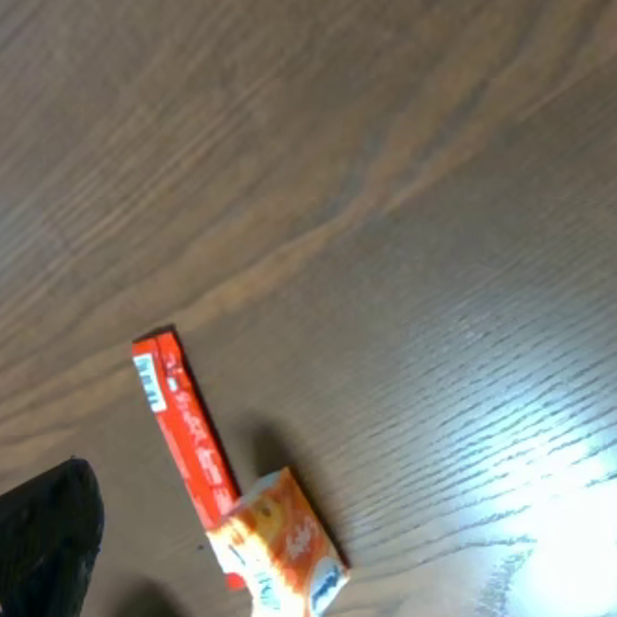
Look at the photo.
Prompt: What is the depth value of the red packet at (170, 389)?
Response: Roughly 33.7 centimetres

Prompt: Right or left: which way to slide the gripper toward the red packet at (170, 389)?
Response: Left

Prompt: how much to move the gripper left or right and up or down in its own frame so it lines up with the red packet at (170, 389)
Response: Left 12.7 centimetres, down 11.9 centimetres

